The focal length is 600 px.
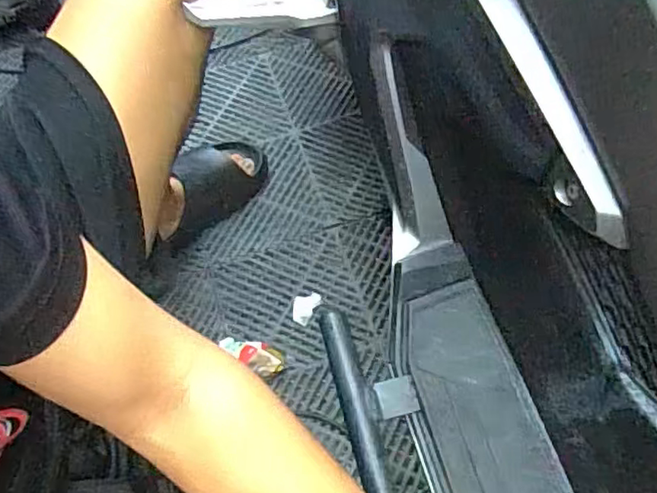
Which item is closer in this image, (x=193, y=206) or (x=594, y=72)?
(x=594, y=72)

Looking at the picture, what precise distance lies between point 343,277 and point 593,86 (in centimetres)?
58.6

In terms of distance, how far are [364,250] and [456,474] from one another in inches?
18.89

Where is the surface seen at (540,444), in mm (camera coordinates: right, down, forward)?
(167, 156, 468)

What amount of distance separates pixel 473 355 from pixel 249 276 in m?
0.478

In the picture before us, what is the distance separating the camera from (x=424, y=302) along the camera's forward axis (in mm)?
502

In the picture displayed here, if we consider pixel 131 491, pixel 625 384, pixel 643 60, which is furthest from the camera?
pixel 131 491

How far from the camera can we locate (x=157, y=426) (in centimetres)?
32.8

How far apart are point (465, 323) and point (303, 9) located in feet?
0.986

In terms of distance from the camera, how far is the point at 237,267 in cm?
90.8

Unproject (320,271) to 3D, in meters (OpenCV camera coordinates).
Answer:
(-0.013, 0.038, 0.893)

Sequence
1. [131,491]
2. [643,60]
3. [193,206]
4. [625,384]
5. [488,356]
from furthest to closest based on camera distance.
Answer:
[193,206], [488,356], [131,491], [625,384], [643,60]

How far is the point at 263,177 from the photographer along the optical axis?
0.963m

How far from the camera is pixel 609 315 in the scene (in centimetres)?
37.6

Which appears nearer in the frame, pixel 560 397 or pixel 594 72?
pixel 594 72

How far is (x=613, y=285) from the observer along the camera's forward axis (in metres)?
0.363

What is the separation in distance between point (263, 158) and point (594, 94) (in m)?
0.694

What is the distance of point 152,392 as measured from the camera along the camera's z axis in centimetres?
31.6

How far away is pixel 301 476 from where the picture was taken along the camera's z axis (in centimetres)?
34.6

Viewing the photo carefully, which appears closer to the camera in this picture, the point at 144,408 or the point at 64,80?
the point at 144,408

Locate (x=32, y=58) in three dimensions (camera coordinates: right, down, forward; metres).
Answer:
(-0.242, -0.153, 0.488)

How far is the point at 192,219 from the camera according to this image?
3.017 ft

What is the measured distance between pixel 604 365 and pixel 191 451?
0.877 ft
